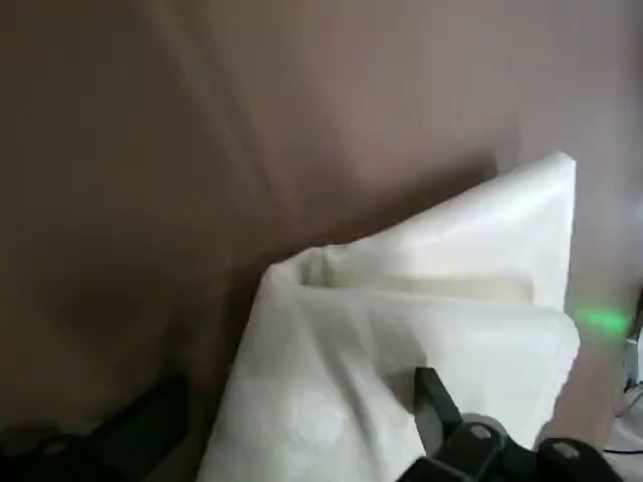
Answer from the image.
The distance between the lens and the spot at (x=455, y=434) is 3.8 inches.
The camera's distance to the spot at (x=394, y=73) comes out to 6.9 inches.
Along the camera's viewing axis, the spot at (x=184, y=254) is 5.0 inches out.
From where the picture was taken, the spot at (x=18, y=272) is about 3.9 inches away.
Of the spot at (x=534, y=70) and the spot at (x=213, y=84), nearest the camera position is the spot at (x=213, y=84).
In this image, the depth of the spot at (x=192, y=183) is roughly 4.9 inches.
